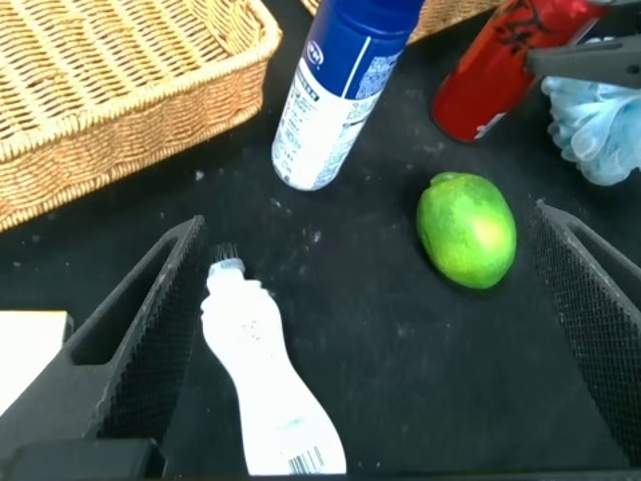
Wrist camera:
the lime seen at (x=465, y=219) grasp width = 63 mm.
distance the lime seen at (x=465, y=219) to the white bottle seen at (x=293, y=445) = 168 mm.
far object the white bottle seen at (x=293, y=445) vs the lime seen at (x=465, y=219) = The lime.
